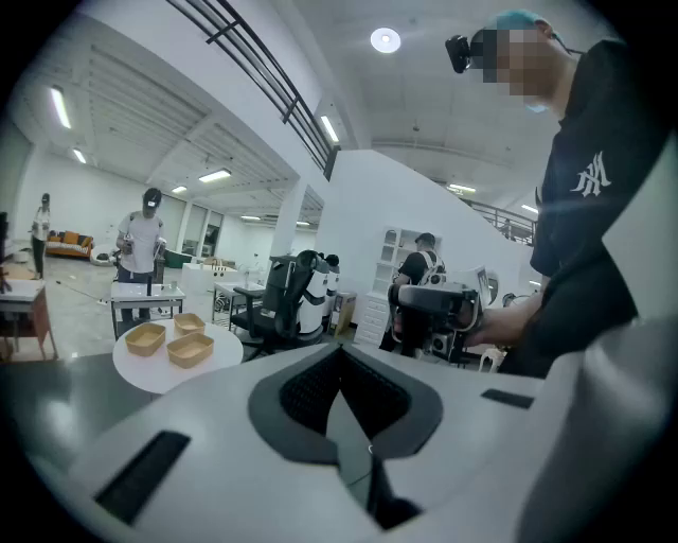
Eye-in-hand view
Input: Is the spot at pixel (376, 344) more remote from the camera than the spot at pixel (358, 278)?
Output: No
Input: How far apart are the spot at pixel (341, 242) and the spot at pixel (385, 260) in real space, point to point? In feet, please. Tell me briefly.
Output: I get 2.8 ft.
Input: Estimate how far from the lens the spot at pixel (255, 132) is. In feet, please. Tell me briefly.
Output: The camera is 4.3 ft from the spot at pixel (255, 132).
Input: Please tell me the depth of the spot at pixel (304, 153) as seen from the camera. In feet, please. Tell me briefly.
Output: Around 7.0 ft.
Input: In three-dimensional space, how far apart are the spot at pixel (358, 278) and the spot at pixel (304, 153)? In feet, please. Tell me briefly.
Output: It's about 7.2 ft.
